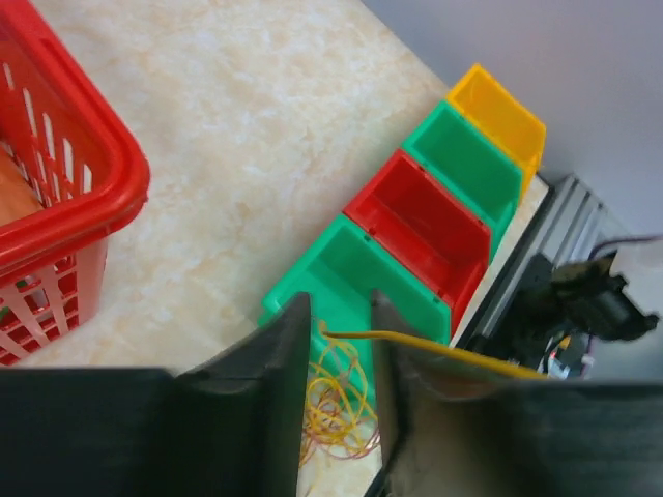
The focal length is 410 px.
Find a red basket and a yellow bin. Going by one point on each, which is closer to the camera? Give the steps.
Red basket: pixel (81, 161), depth ≈ 17.4 cm
Yellow bin: pixel (478, 97), depth ≈ 60.1 cm
Compare the depths: 17.4 < 60.1
Closer: red basket
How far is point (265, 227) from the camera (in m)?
0.434
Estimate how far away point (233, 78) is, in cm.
49.6
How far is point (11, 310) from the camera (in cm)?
19.4
